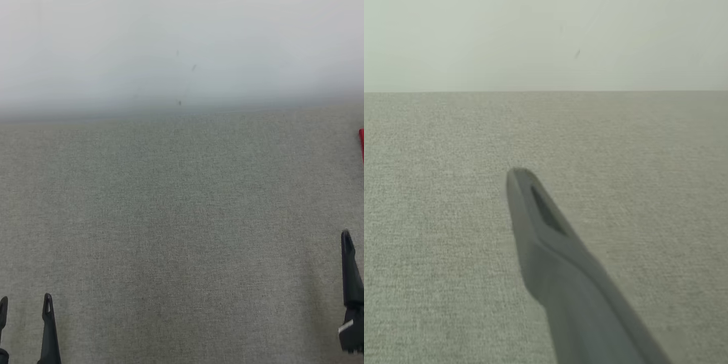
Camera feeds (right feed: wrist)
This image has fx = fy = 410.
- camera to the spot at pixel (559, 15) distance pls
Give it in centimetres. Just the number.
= 64.0
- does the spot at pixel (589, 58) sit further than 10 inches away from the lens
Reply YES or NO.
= YES.
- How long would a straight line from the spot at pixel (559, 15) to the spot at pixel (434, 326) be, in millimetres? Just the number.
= 554
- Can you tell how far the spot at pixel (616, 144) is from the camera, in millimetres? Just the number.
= 378
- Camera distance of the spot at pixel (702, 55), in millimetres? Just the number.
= 742
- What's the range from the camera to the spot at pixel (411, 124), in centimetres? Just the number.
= 35.8
